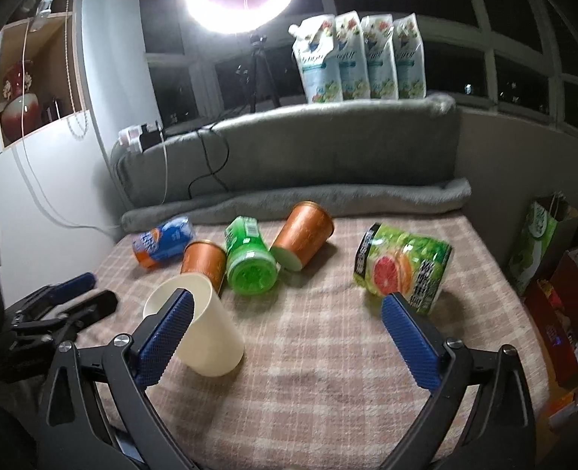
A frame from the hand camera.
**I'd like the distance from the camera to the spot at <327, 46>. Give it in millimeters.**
Estimated at 368 millimeters.

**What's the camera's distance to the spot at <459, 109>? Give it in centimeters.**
About 29.8 centimeters from the camera.

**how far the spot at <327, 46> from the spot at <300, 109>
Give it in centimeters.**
18.2 centimeters or so.

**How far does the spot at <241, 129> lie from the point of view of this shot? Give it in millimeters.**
I'd say 404 millimeters.

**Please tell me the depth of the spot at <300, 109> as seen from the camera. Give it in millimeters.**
Approximately 377 millimeters.

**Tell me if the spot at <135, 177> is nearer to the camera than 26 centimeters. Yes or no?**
no

